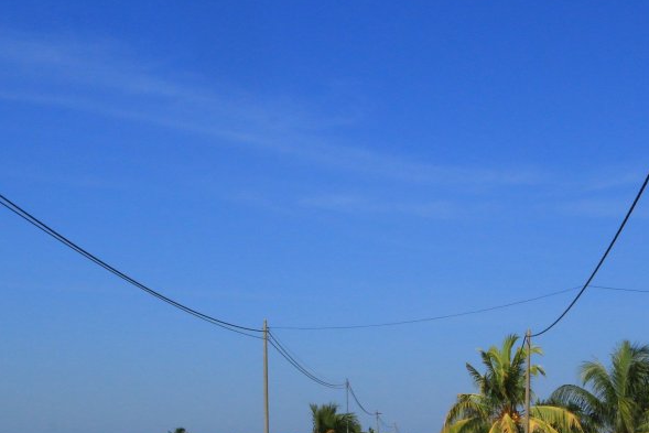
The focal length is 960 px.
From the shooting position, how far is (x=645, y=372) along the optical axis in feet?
153

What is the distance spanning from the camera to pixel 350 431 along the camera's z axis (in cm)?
6380

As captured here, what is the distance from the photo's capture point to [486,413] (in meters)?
45.9

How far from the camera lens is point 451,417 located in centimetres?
4617

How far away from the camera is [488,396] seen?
152ft

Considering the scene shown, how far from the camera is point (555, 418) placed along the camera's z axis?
44.3 m
